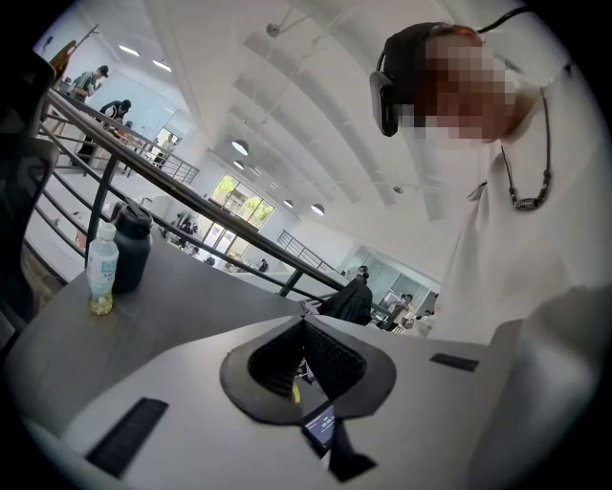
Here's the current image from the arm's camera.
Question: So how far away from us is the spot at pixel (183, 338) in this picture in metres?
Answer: 0.275 metres

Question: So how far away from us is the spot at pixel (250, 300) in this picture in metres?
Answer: 0.656 metres

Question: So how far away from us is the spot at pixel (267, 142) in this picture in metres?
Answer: 3.626 metres

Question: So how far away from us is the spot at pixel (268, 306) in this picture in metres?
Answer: 0.721 metres

